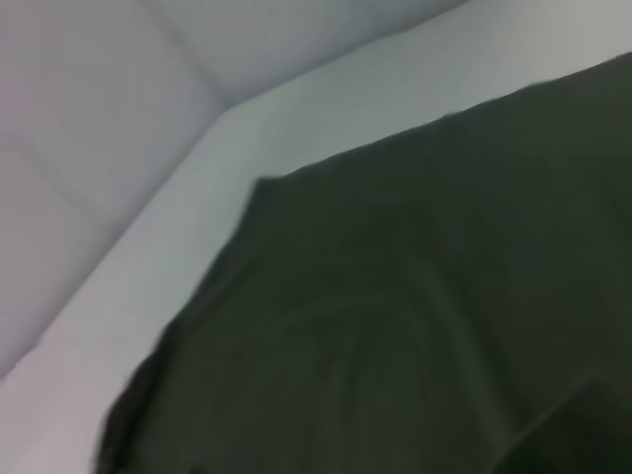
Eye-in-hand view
A straight line from the spot at (x=74, y=208) to the table @ (x=149, y=268) would be 228 millimeters long.
Measured from the camera, the spot at (x=217, y=138) sits behind the table @ (x=149, y=268) by 273 millimeters.
Relative to the camera, the spot at (x=551, y=296) sits at a depth of 363 millimeters.
Looking through the camera, the spot at (x=281, y=228) is about 647 millimeters away.
